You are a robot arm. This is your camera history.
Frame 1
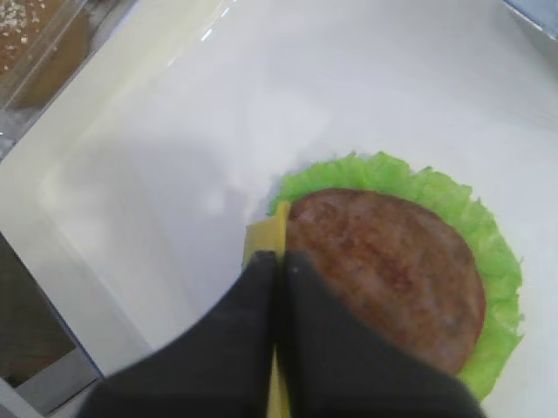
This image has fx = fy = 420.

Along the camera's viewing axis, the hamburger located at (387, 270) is seventeen centimetres out.
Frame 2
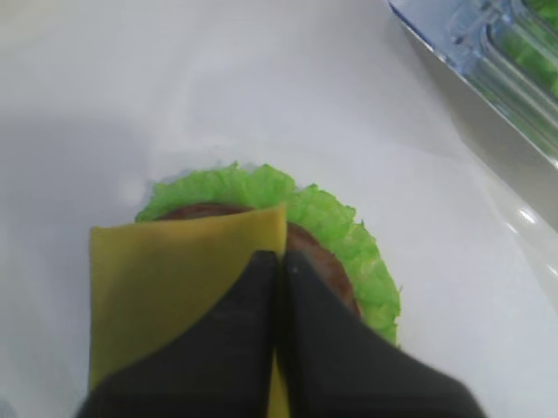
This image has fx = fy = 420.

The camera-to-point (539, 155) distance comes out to seventeen centimetres.
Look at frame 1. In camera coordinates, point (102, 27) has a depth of twenty-five centimetres.
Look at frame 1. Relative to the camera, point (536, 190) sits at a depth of nineteen centimetres.
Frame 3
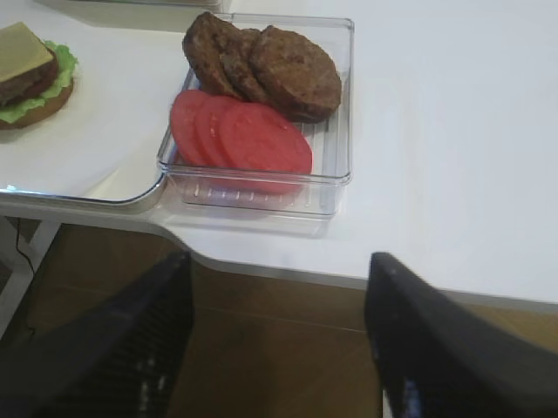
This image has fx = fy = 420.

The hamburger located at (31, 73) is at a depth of thirty-six centimetres.
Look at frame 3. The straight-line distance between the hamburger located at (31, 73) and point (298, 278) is twenty-eight centimetres.
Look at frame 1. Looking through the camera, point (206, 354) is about seven centimetres away.
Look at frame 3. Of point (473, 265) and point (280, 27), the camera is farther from point (280, 27).
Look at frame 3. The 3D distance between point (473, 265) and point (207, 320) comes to ninety-six centimetres.
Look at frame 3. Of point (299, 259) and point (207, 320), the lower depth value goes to point (299, 259).
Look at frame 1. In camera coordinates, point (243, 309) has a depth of eight centimetres.
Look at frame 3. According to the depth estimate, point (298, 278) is thirty centimetres from the camera.
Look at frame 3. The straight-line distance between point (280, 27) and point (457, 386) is thirty-eight centimetres.
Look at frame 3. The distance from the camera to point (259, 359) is one hundred nine centimetres.
